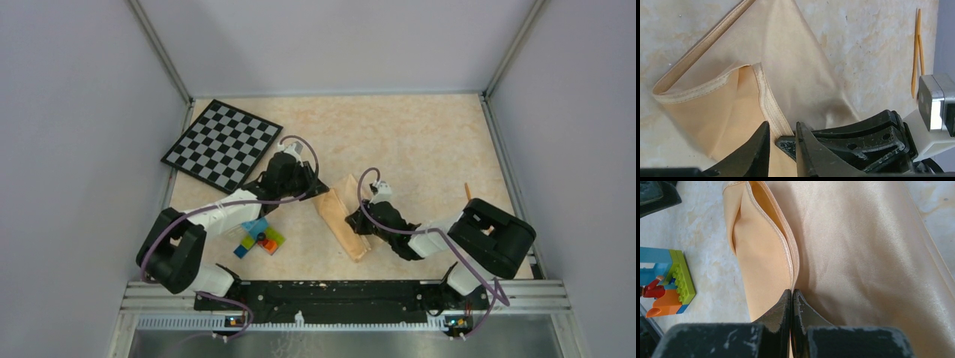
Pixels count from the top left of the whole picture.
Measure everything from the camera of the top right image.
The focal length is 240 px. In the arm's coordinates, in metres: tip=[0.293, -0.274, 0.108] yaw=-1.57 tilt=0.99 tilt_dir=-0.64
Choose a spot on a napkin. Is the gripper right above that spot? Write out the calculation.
Napkin: pixel (776, 64)
Going straight down, the gripper lands at: (727, 112)
Offset right in the picture ≈ 0.070 m
Offset up in the picture ≈ 0.040 m
Picture right, in the arm's axes = (cos(yaw), sin(yaw)) = (cos(-1.57), sin(-1.57)) = (0.001, -1.000)
Picture up, in the arm's axes = (-sin(yaw), cos(yaw)) = (1.000, 0.001)
Move = offset right · picture right + offset up · picture up = 0.070 · (0.001, -1.000) + 0.040 · (1.000, 0.001) = (0.040, -0.070) m
Goal = tip + move = (0.293, -0.274) + (0.040, -0.070) = (0.333, -0.344) m
Distance to move = √(0.040² + (-0.070)²) = 0.081 m
Lined up (within 0.02 m)? 0.081 ≥ 0.02, so no
